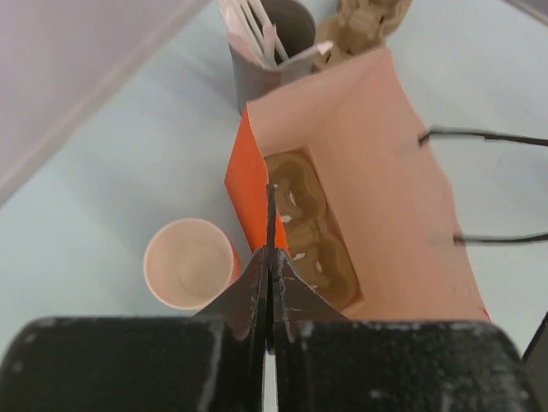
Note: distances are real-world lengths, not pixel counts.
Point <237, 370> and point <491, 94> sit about 663 mm from each other.
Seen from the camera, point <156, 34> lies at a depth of 590 mm.
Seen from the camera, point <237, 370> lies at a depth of 48 mm.
